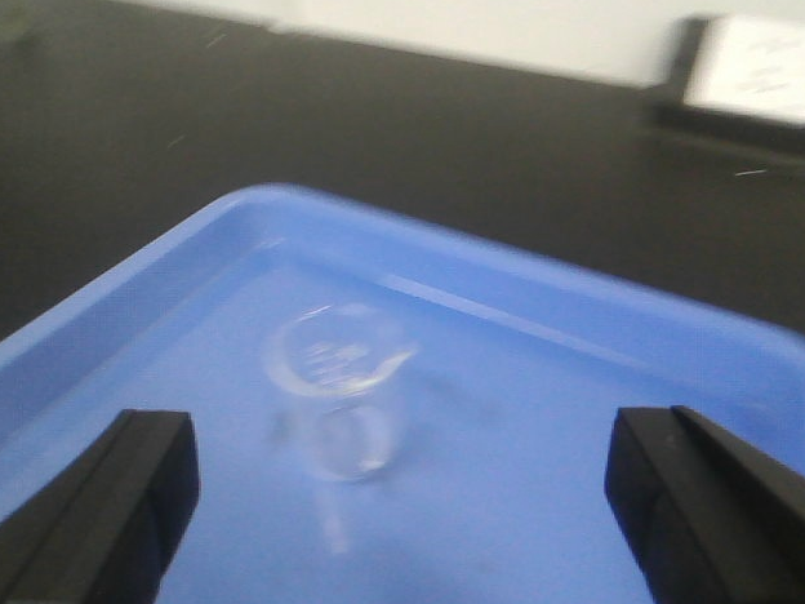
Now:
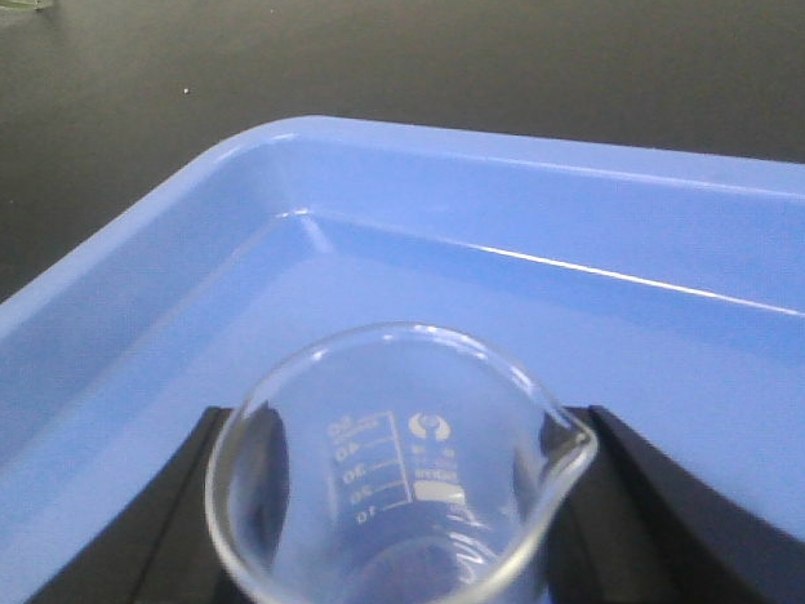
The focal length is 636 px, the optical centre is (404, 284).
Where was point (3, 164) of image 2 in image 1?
[23, 185]
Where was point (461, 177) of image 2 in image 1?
[370, 237]
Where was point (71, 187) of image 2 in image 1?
[89, 210]
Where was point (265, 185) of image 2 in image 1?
[249, 227]
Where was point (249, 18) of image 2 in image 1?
[214, 90]
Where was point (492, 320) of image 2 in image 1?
[381, 317]
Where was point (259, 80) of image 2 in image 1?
[228, 145]
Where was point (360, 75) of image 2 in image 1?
[304, 153]
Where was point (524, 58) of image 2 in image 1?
[416, 158]
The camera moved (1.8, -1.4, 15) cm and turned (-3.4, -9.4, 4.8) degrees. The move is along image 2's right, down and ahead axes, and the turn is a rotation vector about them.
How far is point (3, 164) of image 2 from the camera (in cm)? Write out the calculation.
Same point in image 1: (23, 185)
Lens distortion: small
Corrected for the turn = (23, 185) rotated by (3.4, 9.4, -4.8) degrees = (143, 181)
Parallax in x = 143 - 3 = 140 px
Pixels from centre = 143 - 404 = -261 px
Depth = (focal length · move right - pixels from centre · move ahead) / parallax = (636 · 1.8 - (-261) · 15) / 140 = (1144.8 - (-3915)) / 140 = 5059.8 / 140 = 36.1 cm
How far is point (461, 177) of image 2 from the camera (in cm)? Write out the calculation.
Same point in image 1: (370, 237)
Lens distortion: small
Corrected for the turn = (370, 237) rotated by (3.4, 9.4, -4.8) degrees = (469, 197)
Parallax in y = 197 - 177 = 20 px
Pixels from centre = 197 - 284 = -87 px
Depth = (focal length · move down - pixels from centre · move ahead) / parallax = (636 · (-1.4) - (-87) · 15) / 20 = (-890.4 - (-1305)) / 20 = 414.6 / 20 = 20.7 cm
